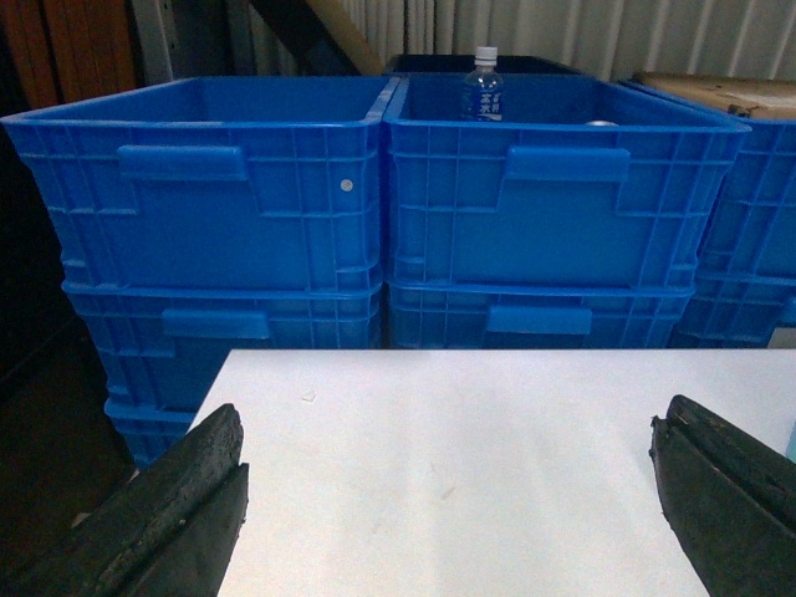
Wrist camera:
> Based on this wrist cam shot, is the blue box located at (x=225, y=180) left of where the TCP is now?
yes
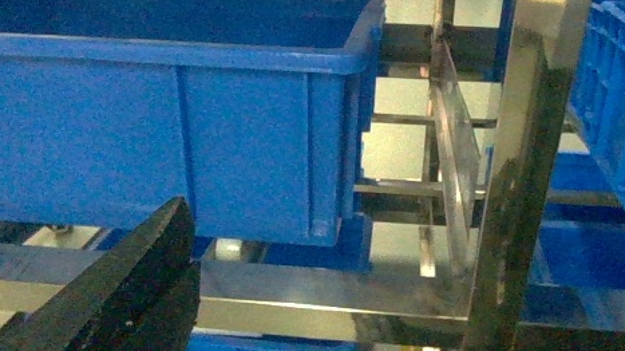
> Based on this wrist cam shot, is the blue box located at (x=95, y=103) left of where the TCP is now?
yes
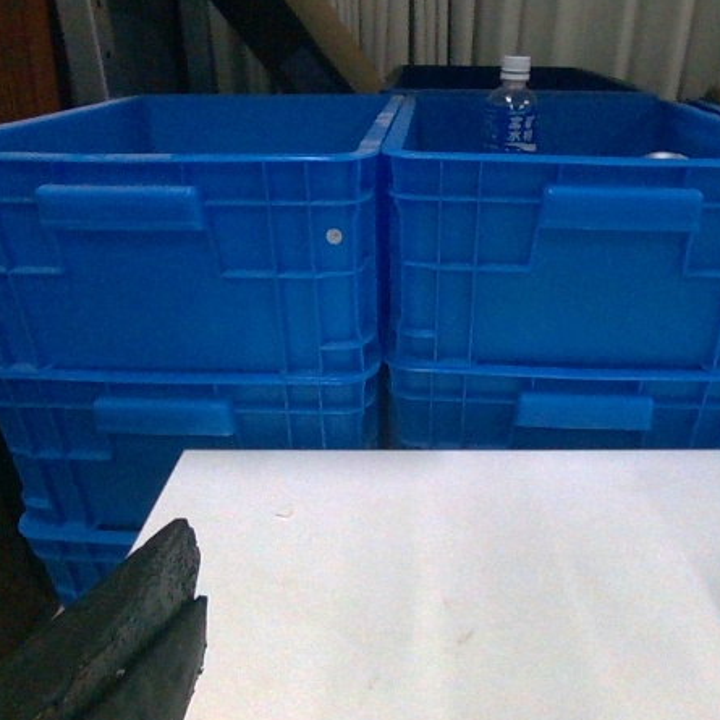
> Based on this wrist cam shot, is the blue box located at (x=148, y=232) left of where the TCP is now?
yes
